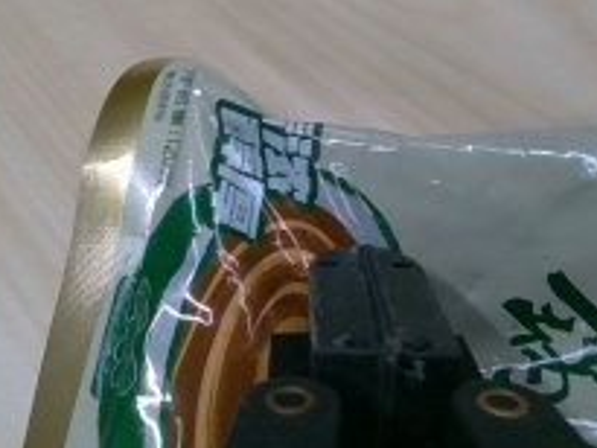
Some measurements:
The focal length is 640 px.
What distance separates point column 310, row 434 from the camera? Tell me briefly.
About 64 mm.
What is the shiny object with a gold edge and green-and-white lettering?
It is a plastic packet with Chinese characters printed on it.
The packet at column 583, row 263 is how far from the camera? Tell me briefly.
94 mm or so.
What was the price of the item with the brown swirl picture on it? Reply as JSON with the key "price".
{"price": "can't tell from the photo"}
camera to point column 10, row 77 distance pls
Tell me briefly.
Looks like 148 mm.
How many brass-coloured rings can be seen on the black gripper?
Two rings.
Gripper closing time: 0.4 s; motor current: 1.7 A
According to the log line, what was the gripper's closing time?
0.4 s
